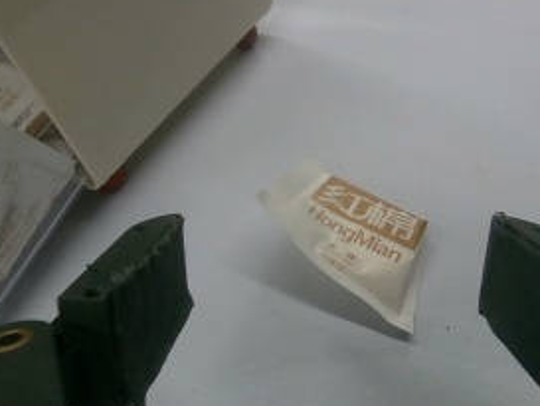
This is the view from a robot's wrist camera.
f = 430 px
- camera-to-cream box at (x=123, y=52) distance: 170 millimeters
- measured depth of the white table at (x=519, y=92): 206 millimeters
- 3D dist the spot at (x=70, y=0) to the cream box at (x=123, y=52): 28 millimeters
- depth to the spot at (x=517, y=210): 165 millimeters
- the spot at (x=519, y=123) depth estimate: 193 millimeters
- depth reading for the spot at (x=305, y=70): 240 millimeters
- Euclidean the spot at (x=305, y=70)–the white table at (x=519, y=92): 110 millimeters
